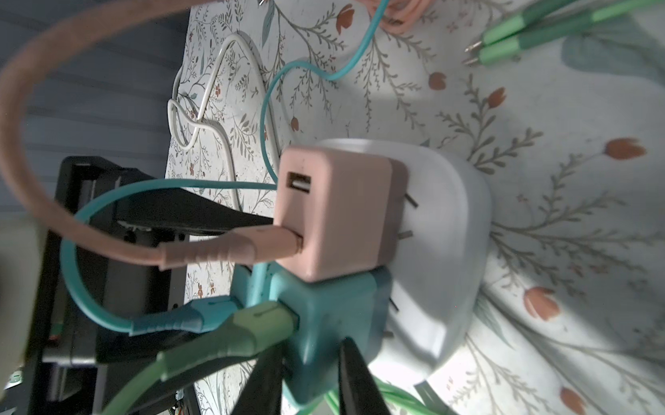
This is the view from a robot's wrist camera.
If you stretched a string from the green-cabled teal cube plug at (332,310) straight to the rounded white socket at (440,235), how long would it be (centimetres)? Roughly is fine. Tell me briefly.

About 5 cm, straight-line.

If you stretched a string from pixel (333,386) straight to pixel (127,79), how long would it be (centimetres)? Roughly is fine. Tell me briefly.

About 52 cm, straight-line.

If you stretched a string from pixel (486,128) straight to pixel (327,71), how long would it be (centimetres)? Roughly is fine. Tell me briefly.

About 11 cm, straight-line.

